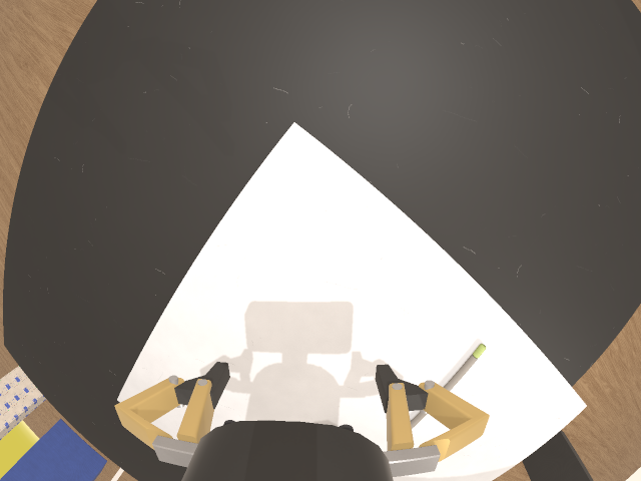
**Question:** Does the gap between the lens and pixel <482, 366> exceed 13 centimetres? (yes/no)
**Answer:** yes

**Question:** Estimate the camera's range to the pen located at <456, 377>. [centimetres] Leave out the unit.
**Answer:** 24.2

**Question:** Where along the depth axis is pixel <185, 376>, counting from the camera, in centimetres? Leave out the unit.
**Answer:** 28.3

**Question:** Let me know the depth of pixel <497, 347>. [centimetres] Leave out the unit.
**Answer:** 23.8

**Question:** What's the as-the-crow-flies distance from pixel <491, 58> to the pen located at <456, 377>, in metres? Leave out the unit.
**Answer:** 0.278

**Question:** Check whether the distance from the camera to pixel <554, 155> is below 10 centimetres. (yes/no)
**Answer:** no

